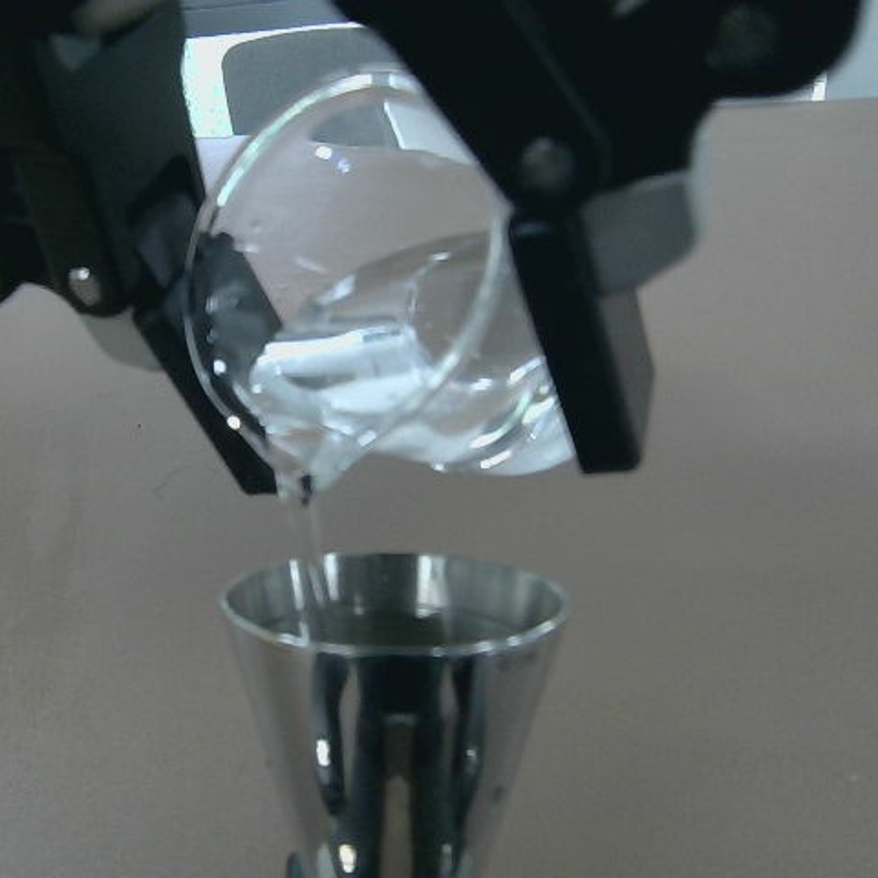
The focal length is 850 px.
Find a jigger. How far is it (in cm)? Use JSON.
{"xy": [396, 685], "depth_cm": 10.1}
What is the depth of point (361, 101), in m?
0.125
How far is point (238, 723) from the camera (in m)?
0.297
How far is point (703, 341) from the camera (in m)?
0.512
